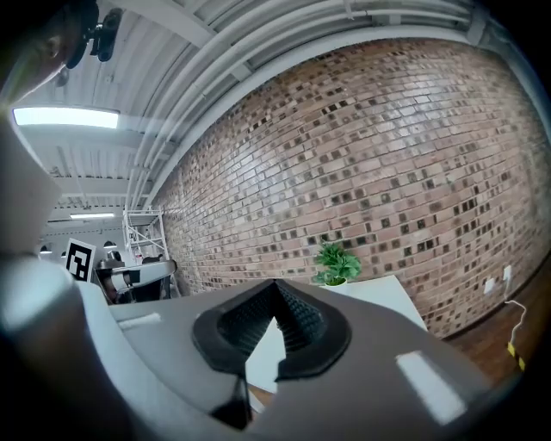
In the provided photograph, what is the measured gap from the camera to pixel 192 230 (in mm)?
1319

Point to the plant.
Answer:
[336, 263]

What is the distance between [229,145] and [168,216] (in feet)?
5.217

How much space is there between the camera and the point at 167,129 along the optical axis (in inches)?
41.88

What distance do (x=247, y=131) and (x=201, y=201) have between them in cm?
81.2

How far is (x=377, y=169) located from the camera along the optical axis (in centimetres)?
54.3

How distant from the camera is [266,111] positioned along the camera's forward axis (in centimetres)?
82.1

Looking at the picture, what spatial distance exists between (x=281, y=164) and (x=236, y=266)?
86.7 cm

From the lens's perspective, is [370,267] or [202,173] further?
[202,173]

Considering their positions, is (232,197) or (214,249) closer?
(232,197)

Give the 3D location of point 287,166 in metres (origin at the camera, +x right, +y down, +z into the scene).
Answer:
(0.066, -0.314, 0.772)

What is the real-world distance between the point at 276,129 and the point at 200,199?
3.237 feet

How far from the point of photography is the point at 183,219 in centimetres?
141.6

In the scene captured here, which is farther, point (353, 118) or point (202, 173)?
point (202, 173)

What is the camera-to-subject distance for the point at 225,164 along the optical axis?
1.027 meters

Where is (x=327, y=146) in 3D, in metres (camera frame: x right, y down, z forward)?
(0.288, -0.397, 0.653)

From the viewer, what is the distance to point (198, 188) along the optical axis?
1229 millimetres

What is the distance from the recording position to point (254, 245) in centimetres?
91.8
